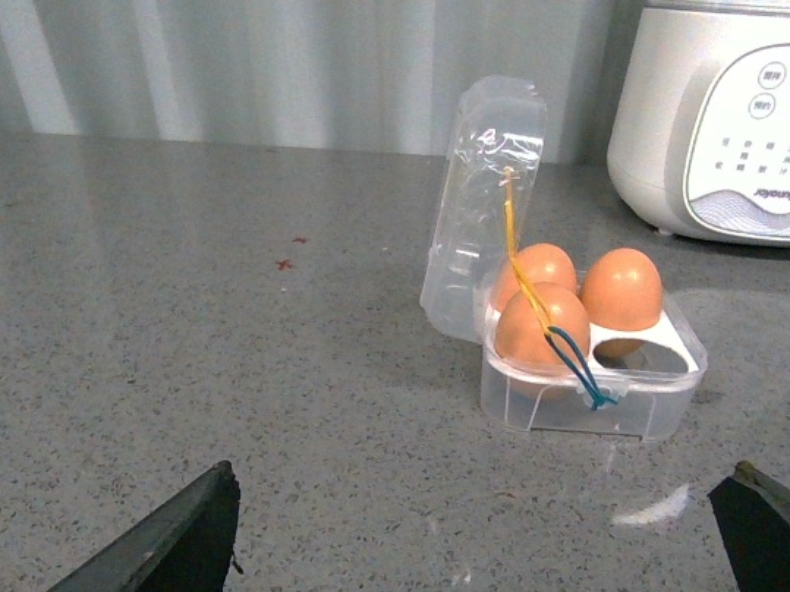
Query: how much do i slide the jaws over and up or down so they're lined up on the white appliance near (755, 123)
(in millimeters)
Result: 226 millimetres to the right / 10 millimetres up.
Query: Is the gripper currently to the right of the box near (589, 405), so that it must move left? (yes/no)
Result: No.
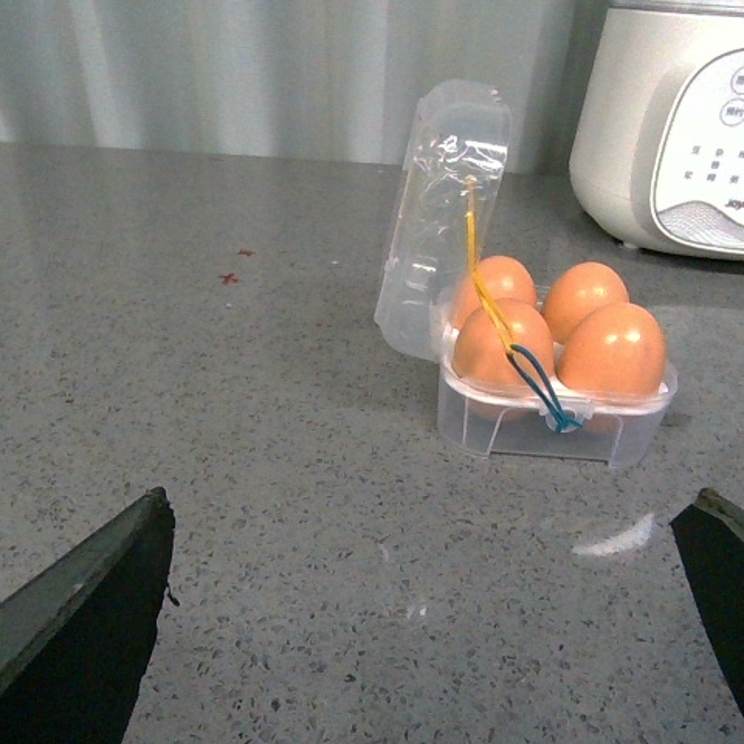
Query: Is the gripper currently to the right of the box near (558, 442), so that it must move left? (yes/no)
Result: No.
